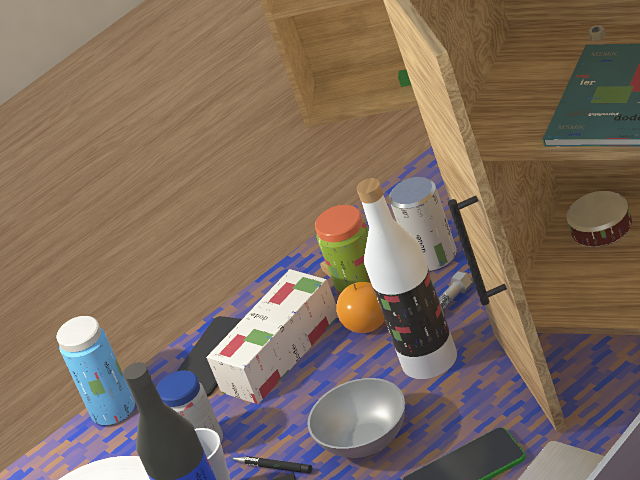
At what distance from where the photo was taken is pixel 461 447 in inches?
135.09

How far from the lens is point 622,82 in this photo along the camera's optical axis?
340.3cm

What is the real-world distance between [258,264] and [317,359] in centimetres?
181.0

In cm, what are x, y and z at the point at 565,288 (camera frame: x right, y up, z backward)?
(32.8, -6.5, -360.9)

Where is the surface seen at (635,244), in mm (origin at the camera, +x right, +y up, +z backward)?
(425, -6, -3638)

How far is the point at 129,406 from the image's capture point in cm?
367.5

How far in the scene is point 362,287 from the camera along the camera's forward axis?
3650mm

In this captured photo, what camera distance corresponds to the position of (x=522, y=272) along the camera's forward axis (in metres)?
3.635

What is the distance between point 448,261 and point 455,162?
48.7 centimetres

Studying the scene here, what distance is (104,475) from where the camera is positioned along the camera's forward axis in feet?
11.768

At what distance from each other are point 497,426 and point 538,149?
36.5 cm

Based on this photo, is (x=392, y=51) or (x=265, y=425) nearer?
(x=265, y=425)

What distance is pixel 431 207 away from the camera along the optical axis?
12.061 ft

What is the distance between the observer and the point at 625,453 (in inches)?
120.77

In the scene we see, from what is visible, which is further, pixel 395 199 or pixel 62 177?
pixel 62 177

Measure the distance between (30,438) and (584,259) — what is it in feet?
6.164
